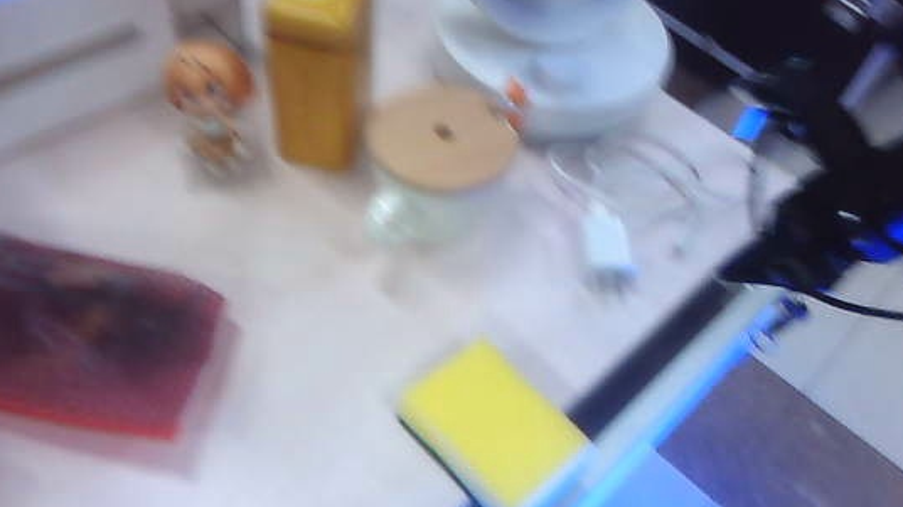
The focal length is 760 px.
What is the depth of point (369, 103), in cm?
60.2
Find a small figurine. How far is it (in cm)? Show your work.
Position in the image: (206, 76)
Endpoints: (189, 41), (242, 160)
Size in the image = sqrt((242 - 189)^2 + (160 - 41)^2) = 130 px
Physical size ≈ 8.8 cm
Depth = focal length * physical size / size in the image = 760 * 8.8 / 130 = 51.4 cm
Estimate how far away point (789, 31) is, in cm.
174.1
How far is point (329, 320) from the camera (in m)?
0.52
